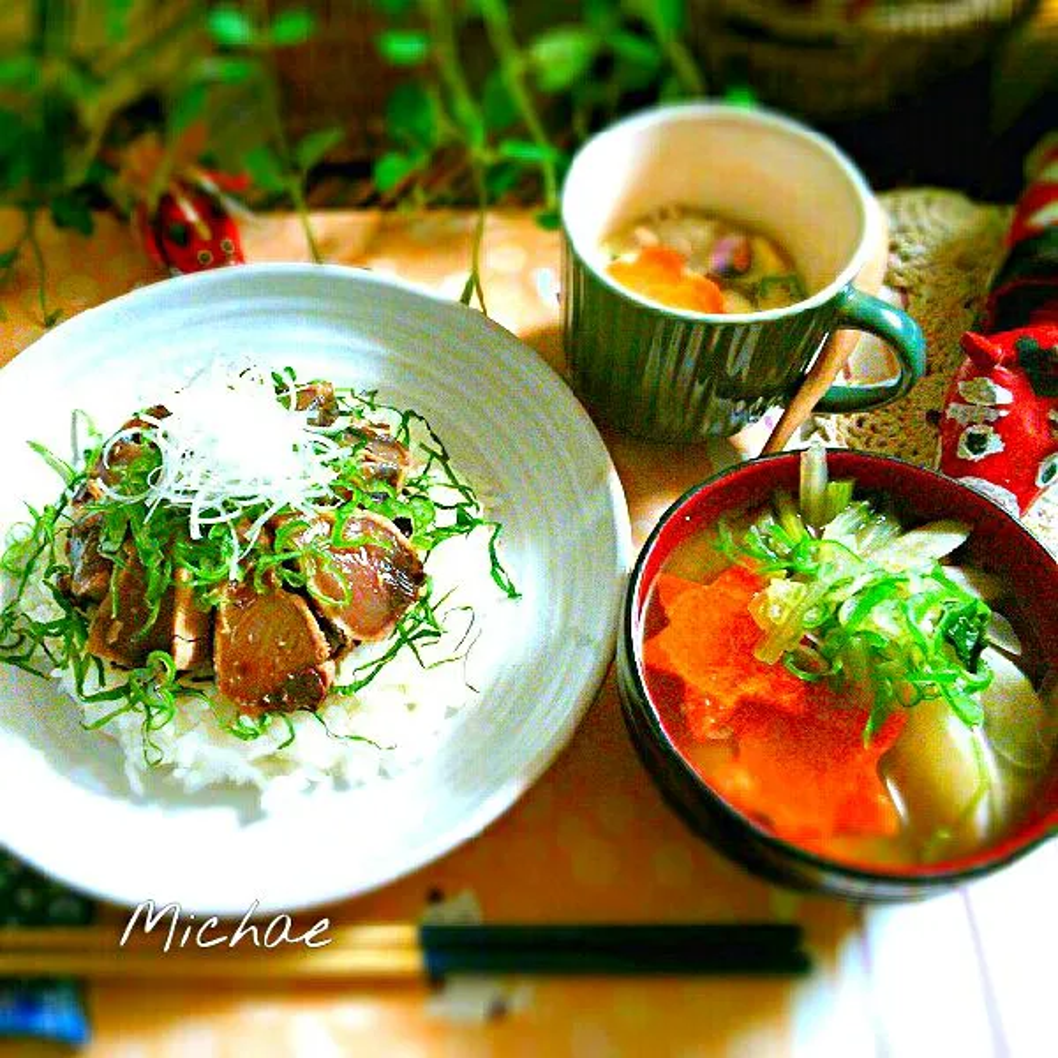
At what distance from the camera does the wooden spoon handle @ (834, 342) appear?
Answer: approx. 47.4 centimeters
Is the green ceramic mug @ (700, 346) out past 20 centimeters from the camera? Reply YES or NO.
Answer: YES
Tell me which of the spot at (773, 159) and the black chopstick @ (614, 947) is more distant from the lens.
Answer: the spot at (773, 159)
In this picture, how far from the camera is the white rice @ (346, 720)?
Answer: approx. 44.9 centimeters
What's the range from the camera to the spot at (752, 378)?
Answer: approx. 47.2 centimeters
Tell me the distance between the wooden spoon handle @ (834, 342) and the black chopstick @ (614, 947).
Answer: approx. 17.8 centimeters
